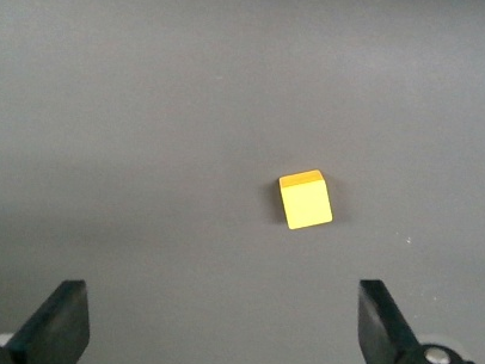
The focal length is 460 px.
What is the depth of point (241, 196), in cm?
56.9
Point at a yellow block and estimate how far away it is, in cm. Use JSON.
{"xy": [304, 190], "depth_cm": 51.6}
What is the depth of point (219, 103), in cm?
55.1
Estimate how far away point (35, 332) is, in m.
0.117
